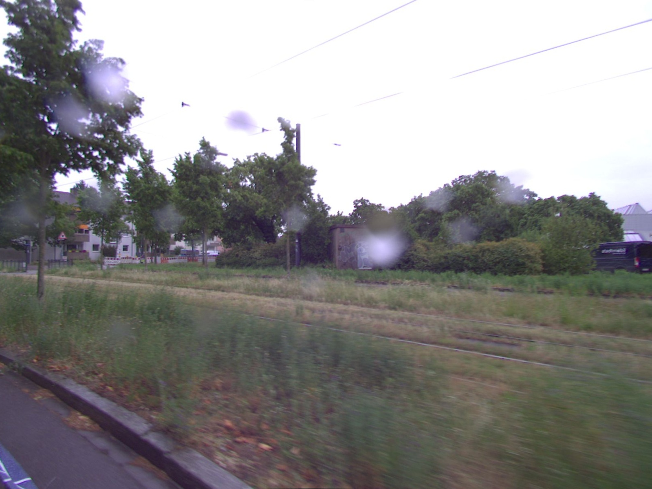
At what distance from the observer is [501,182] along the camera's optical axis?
76194mm

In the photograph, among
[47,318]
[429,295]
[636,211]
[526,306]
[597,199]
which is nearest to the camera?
[47,318]

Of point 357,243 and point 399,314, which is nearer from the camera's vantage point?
point 399,314

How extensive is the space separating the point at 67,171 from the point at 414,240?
836 inches

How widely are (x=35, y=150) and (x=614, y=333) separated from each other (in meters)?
12.0

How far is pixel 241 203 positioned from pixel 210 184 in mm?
13404

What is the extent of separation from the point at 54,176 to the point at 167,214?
17200mm

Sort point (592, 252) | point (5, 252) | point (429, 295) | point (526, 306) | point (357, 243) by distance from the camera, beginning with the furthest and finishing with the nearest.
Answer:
1. point (5, 252)
2. point (357, 243)
3. point (592, 252)
4. point (429, 295)
5. point (526, 306)

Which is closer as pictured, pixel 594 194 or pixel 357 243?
pixel 357 243

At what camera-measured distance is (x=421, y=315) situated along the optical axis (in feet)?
33.2

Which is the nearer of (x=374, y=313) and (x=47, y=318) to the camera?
(x=47, y=318)

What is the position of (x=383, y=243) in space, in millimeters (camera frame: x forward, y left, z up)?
(27193, -3795, 64)

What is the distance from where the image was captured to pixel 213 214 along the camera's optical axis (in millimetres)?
20640

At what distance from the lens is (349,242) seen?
29921 millimetres

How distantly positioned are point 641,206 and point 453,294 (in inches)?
3396

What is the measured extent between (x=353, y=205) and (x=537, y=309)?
167ft

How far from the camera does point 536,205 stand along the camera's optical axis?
48.3 metres

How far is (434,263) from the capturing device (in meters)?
24.8

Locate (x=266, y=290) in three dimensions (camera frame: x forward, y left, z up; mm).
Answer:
(15373, 2262, -1695)

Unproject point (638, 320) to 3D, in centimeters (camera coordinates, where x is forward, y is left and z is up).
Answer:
(843, -630, -149)

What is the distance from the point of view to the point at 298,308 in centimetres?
1163

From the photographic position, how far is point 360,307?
11940 millimetres

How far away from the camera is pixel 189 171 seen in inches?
811
